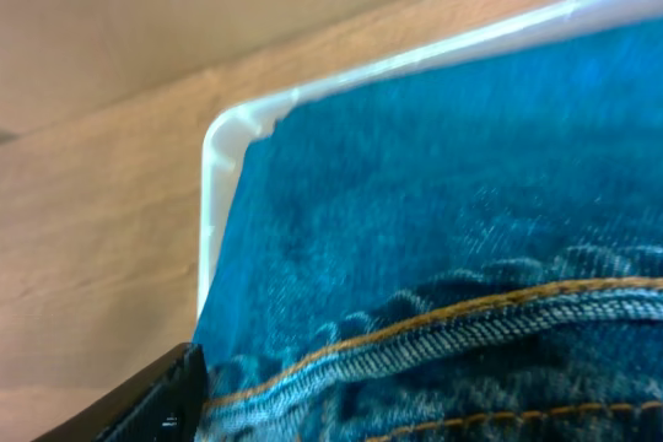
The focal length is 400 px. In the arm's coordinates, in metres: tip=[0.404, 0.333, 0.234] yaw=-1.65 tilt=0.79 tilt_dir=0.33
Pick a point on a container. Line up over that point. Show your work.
Container: at (573, 17)
Spot straight below the gripper: (440, 346)
Offset right in the picture ≈ 0.098 m
Offset up in the picture ≈ 0.171 m
Picture right, in the arm's axes = (cos(yaw), sin(yaw)) = (cos(-1.65), sin(-1.65)) = (-0.079, -0.997)
Picture up, in the arm's axes = (-sin(yaw), cos(yaw)) = (0.997, -0.079)
Move = offset right * picture right + offset up * picture up = 0.098 * (-0.079, -0.997) + 0.171 * (0.997, -0.079) = (0.163, -0.111) m
New position = tip + move = (0.404, 0.333) + (0.163, -0.111) = (0.567, 0.222) m
Length of the move = sqrt(0.163^2 + (-0.111)^2) = 0.197 m
Already lined up (within 0.02 m)? 0.197 >= 0.02, so no
